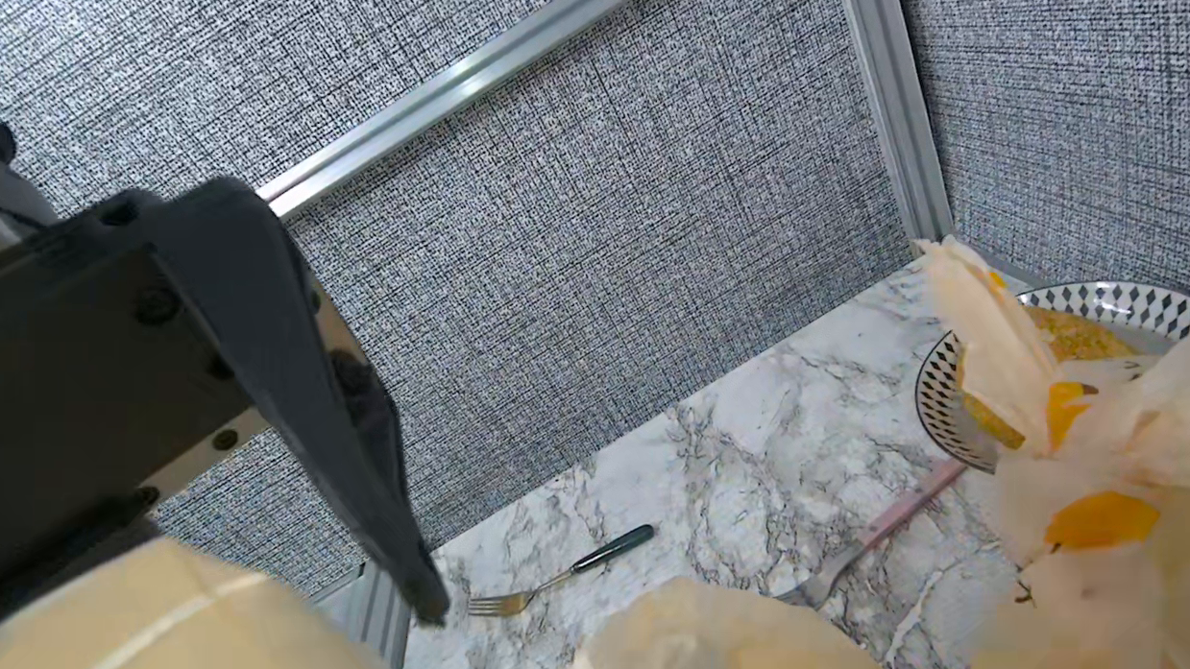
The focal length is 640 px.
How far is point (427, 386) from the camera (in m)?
0.764
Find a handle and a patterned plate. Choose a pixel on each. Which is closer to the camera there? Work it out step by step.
Handle: at (638, 537), depth ≈ 61.6 cm
Patterned plate: at (1151, 313), depth ≈ 49.5 cm
Comparison: 49.5 < 61.6
Answer: patterned plate
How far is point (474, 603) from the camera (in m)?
0.659
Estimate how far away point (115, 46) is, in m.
0.566
